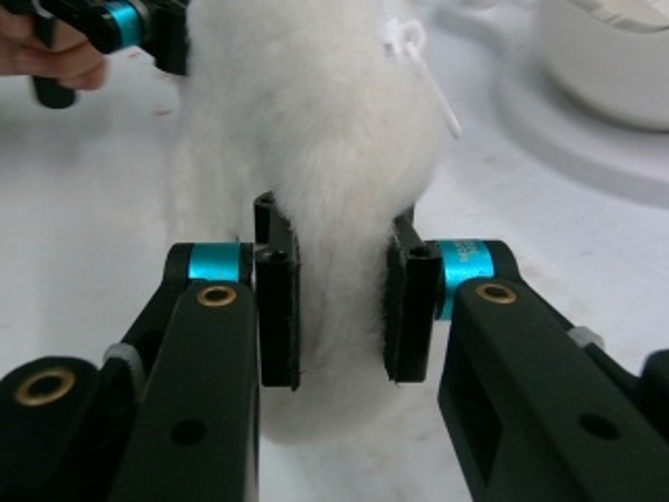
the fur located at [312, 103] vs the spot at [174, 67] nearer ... the fur located at [312, 103]
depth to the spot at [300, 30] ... 11.2 centimeters
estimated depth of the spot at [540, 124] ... 24.7 centimeters
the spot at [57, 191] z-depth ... 24.9 centimeters
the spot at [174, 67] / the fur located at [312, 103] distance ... 9.0 centimeters
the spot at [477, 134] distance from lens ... 26.4 centimeters
